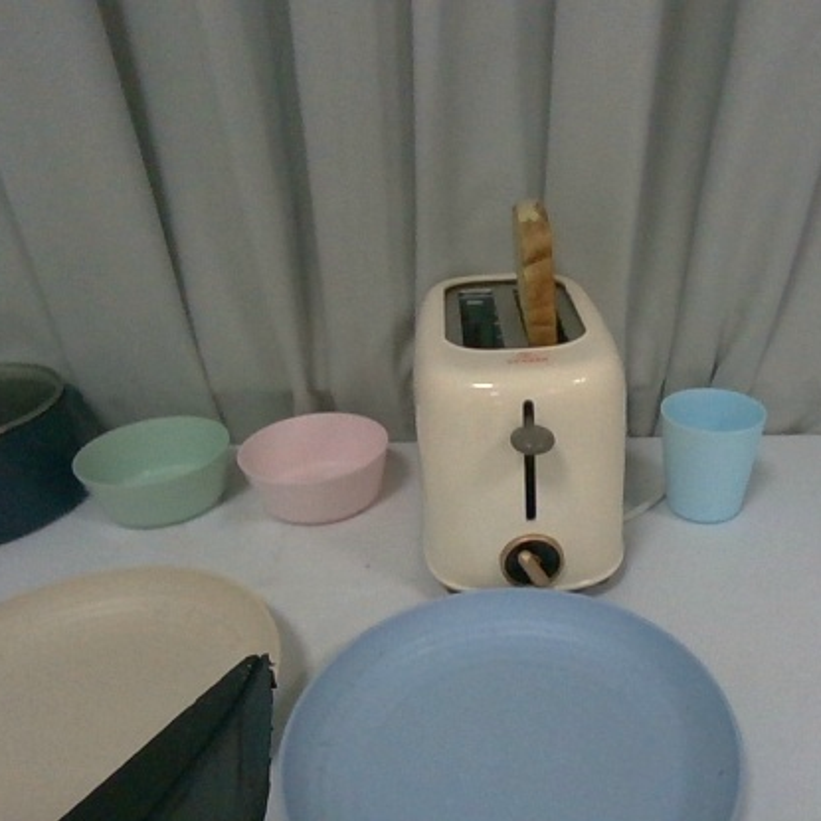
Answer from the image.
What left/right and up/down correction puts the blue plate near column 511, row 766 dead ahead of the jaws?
0.1 cm to the left, 26.2 cm down.

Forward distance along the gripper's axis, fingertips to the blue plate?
Approximately 20.4 cm.

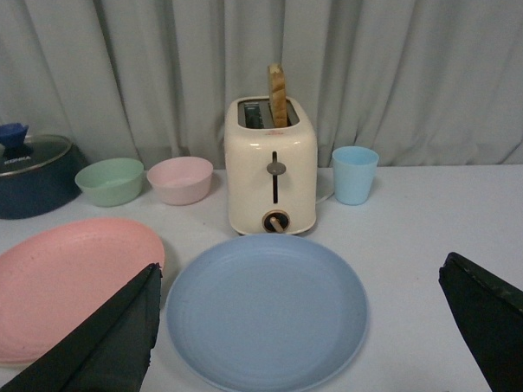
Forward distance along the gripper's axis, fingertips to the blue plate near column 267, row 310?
Approximately 20.6 cm.

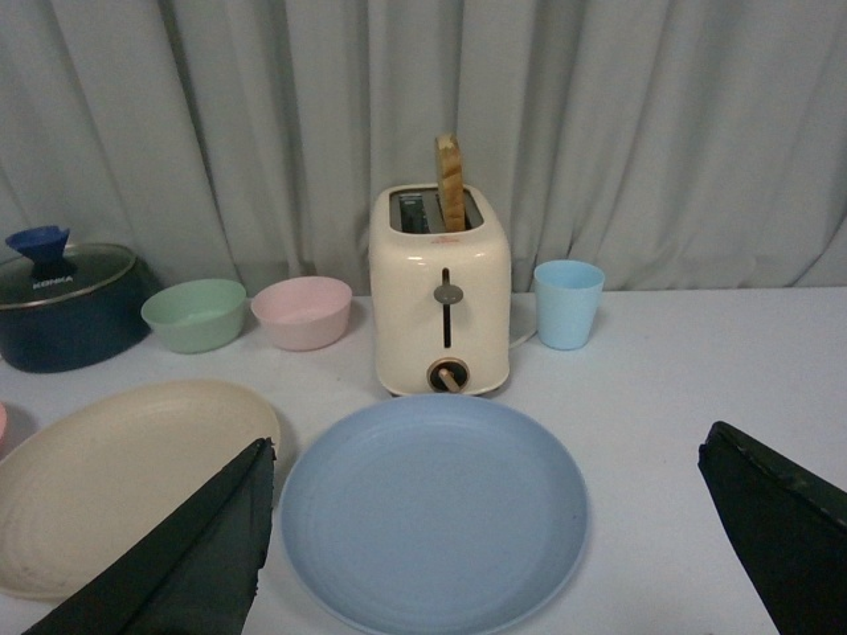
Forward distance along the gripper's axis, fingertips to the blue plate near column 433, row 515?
Approximately 20.2 cm.

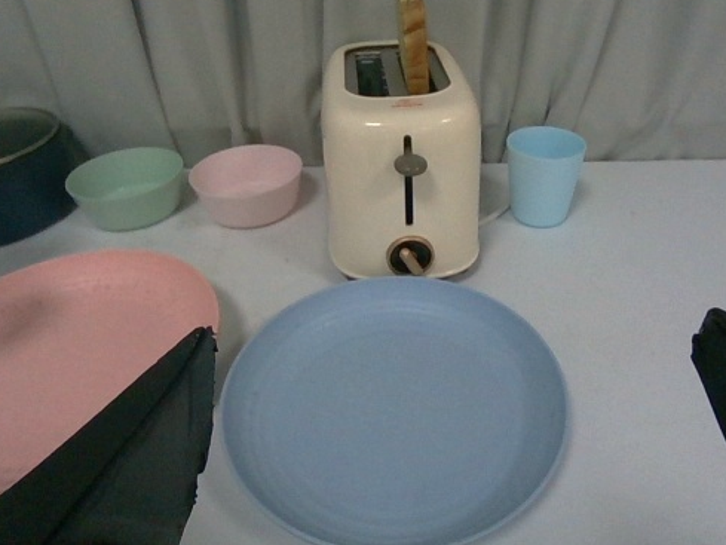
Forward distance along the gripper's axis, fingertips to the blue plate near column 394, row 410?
Approximately 20.4 cm.

